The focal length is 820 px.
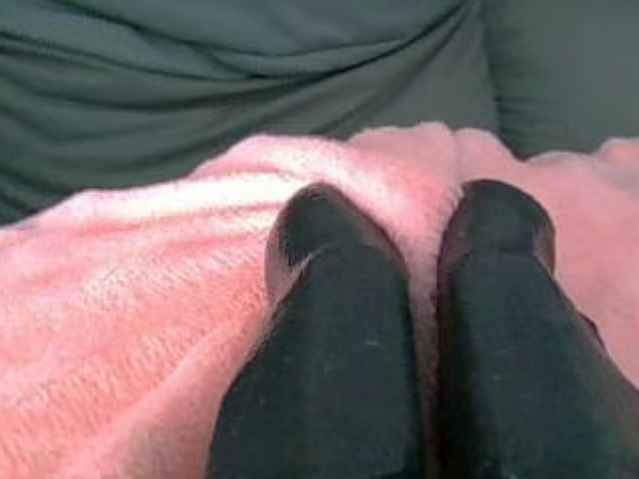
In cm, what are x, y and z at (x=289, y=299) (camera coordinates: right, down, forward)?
(-0.3, 0.5, 7.5)

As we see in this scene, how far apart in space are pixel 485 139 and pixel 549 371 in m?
0.08

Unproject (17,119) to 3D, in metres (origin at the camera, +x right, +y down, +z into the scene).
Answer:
(-0.215, -0.086, 0.581)

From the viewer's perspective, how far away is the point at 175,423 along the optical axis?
88 millimetres

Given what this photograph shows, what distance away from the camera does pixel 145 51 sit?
583 mm

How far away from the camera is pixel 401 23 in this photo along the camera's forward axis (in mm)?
677

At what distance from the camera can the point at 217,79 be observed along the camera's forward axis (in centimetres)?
60.8

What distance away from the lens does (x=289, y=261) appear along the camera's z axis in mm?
86

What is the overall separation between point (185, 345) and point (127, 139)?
1.693 ft

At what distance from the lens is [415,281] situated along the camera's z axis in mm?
92

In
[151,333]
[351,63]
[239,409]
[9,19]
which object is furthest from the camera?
[351,63]

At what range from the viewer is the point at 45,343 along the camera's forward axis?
0.378ft

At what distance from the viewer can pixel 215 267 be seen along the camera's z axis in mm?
117

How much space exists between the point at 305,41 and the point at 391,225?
55.0 centimetres

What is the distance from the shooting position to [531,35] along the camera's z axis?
2.538ft

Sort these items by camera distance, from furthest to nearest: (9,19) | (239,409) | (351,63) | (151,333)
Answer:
1. (351,63)
2. (9,19)
3. (151,333)
4. (239,409)

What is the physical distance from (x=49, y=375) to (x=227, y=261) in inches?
1.10

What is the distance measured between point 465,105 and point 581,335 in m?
0.70

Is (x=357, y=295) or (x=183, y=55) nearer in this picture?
(x=357, y=295)

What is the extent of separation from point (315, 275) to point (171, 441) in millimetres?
24

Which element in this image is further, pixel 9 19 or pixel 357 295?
pixel 9 19

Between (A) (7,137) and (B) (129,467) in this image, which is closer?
(B) (129,467)

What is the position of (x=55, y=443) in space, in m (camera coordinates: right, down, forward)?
(-0.031, 0.024, 0.097)
